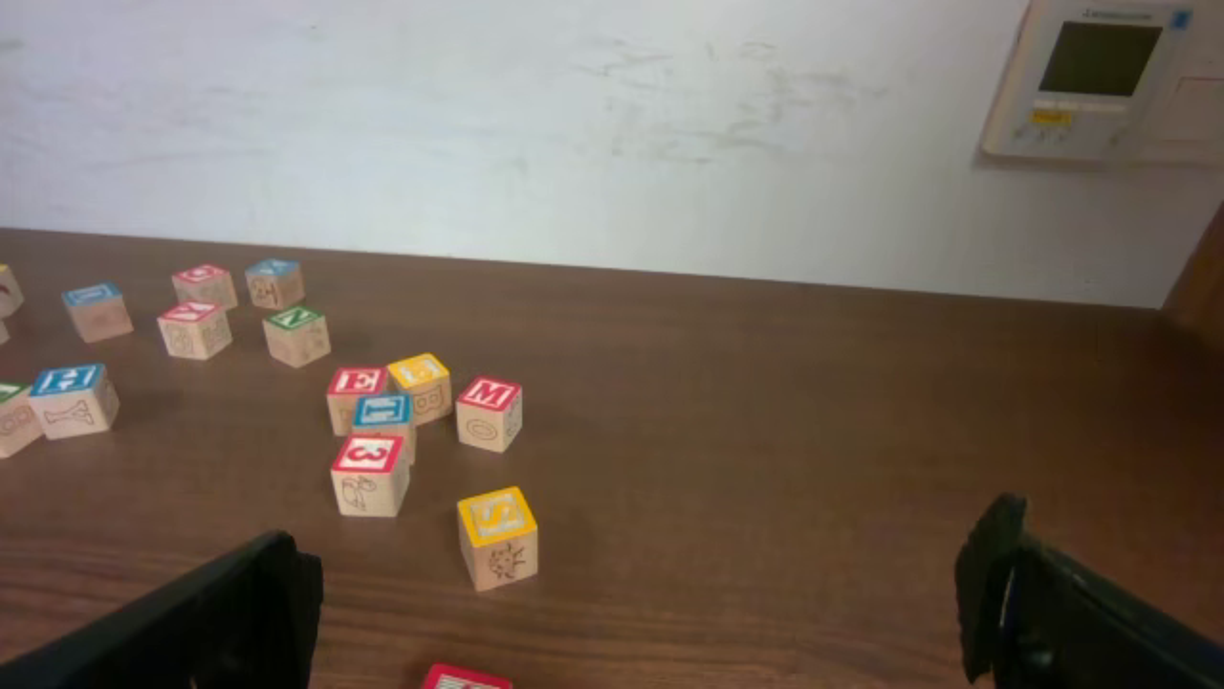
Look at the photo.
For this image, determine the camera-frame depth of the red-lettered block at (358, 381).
378 millimeters
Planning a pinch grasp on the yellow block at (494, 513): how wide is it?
30 millimeters
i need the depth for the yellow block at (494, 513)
290 millimeters
